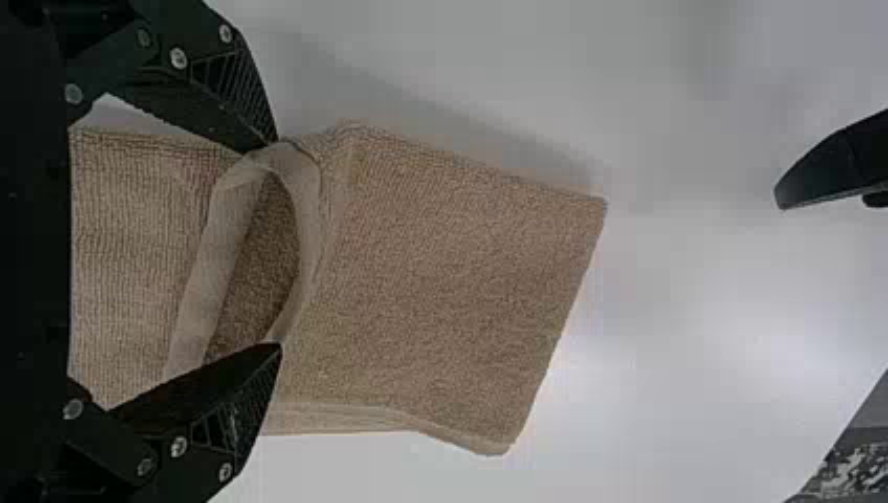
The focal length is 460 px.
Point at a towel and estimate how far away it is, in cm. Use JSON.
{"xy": [378, 254], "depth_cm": 22.8}
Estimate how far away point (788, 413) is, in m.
0.417
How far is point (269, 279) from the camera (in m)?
0.215
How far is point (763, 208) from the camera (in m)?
0.301
